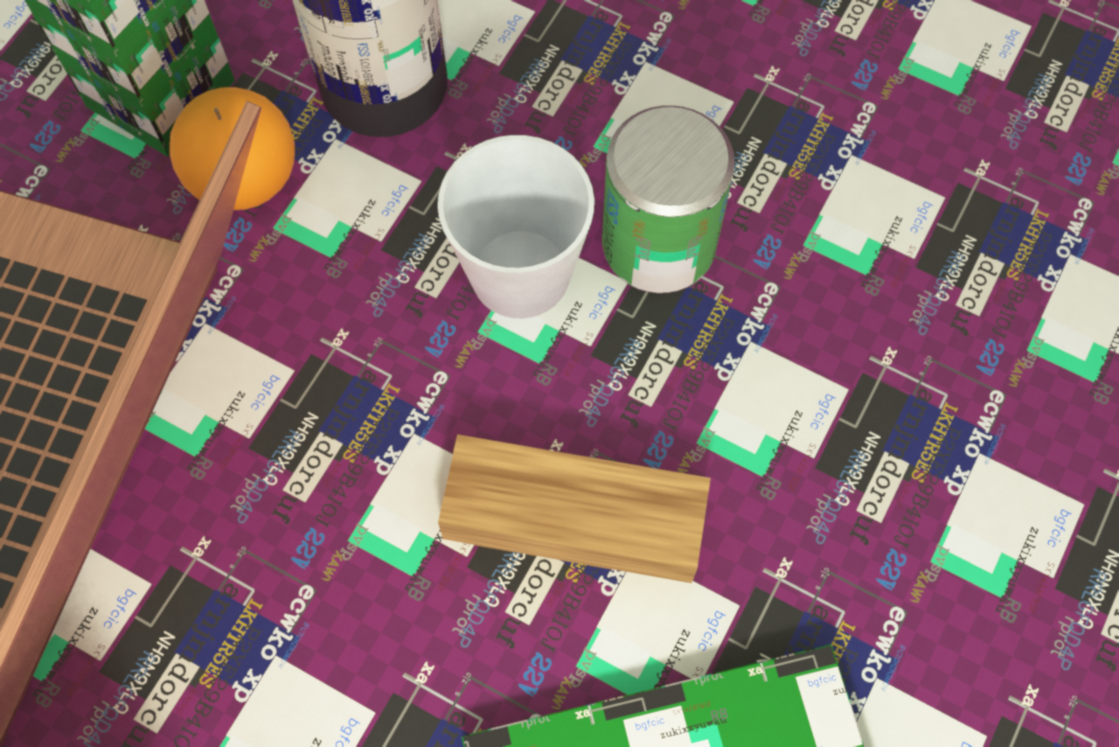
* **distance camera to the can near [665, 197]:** 77.9 centimeters.
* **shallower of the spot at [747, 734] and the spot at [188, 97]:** The spot at [747, 734].
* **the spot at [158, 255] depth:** 87.6 centimeters.
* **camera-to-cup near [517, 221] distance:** 88.1 centimeters.
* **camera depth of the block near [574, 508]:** 78.6 centimeters.
